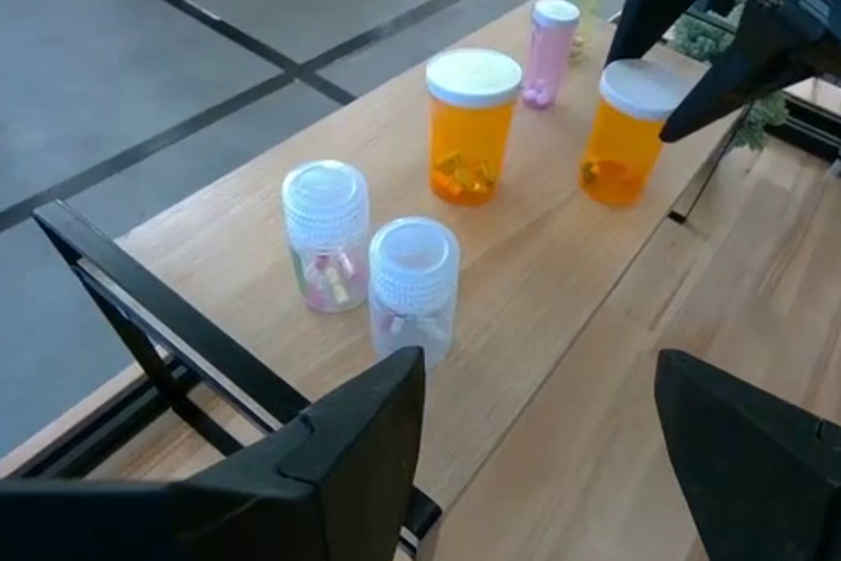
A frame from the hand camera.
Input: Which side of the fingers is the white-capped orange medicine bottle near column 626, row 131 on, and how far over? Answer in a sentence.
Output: That's 5.2 cm to the right.
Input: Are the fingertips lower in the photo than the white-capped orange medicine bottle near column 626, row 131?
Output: Yes.
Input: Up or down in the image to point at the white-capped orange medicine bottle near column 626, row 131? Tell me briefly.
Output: Up.
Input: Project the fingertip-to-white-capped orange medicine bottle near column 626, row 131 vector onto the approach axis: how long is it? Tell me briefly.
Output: 19.2 cm forward.
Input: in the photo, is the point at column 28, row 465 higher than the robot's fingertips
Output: No.
